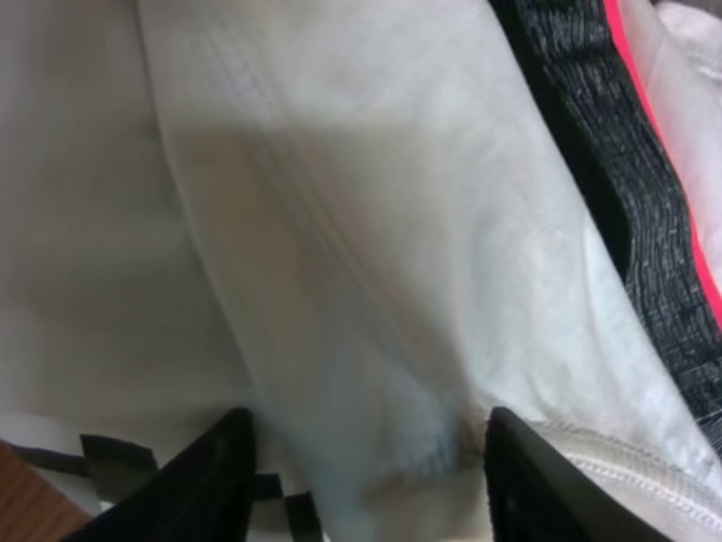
Input: How much distance separates the camera from pixel 649,210? Use a full sentence.
Output: In camera coordinates, pixel 649,210 has a depth of 139 mm.
Input: Camera distance of pixel 136,267? Use a full sentence.
Output: The camera's distance to pixel 136,267 comes out to 106 mm.
Input: Compute the norm of the vector from pixel 304,325 to pixel 136,267. Use a full sentence.
Output: From pixel 304,325 to pixel 136,267 it is 40 mm.
Input: depth of pixel 127,334
Use a full sentence.
Output: The range from the camera to pixel 127,334 is 104 mm.
Input: Would pixel 606,304 be more than 69 mm from the camera in this shot? Yes or no?
Output: Yes
